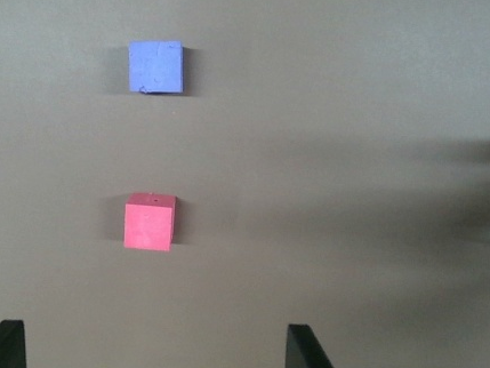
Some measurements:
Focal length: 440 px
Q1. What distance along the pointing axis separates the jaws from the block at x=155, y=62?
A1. 37.7 cm along the approach axis.

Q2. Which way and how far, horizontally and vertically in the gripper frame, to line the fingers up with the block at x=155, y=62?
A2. It's 2.4 cm left and 17.2 cm up in the gripper's frame.

